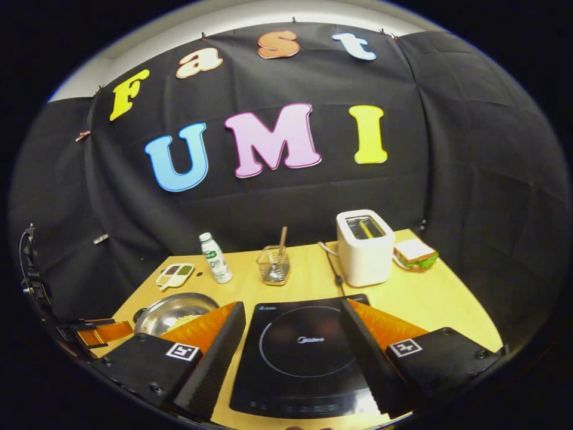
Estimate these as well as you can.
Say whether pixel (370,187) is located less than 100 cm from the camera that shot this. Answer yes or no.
Yes.
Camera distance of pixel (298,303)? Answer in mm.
About 410 mm.
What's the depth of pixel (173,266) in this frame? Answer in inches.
About 29.2 in.
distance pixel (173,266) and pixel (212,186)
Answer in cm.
About 46.1 cm.
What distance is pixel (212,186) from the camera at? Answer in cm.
About 84.0 cm.
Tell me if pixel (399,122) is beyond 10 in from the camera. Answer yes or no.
Yes.
